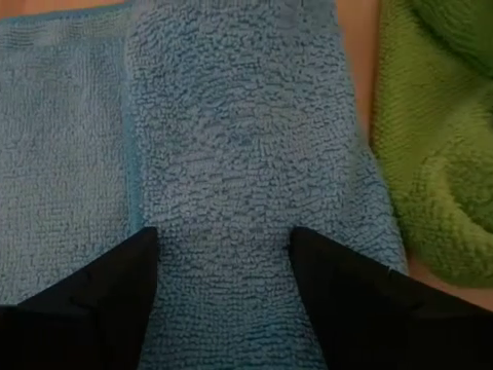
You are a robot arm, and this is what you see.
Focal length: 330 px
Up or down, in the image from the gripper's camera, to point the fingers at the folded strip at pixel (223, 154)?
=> Up.
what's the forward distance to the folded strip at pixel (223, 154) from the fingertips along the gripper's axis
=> Roughly 14 mm ahead of the tips.
